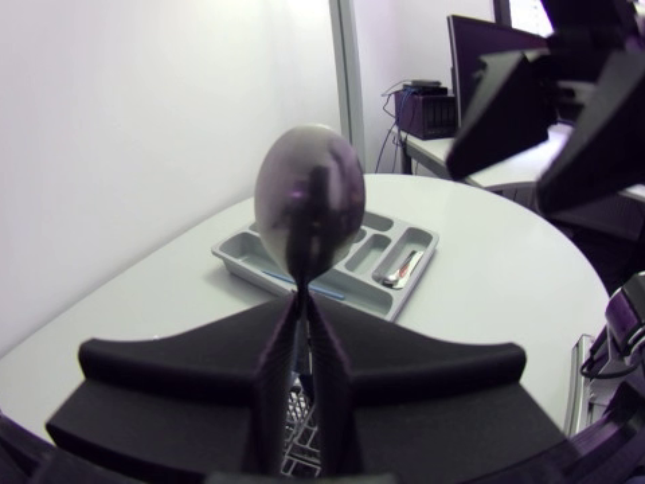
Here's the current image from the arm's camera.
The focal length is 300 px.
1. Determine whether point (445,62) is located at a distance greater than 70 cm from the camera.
yes
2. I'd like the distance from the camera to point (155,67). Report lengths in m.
0.554 m
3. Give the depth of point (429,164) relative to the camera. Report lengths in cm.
116.7 cm
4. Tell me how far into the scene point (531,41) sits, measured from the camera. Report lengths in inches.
35.2 in
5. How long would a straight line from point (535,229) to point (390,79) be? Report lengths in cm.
133.9 cm
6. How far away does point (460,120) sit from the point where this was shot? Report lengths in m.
1.015 m
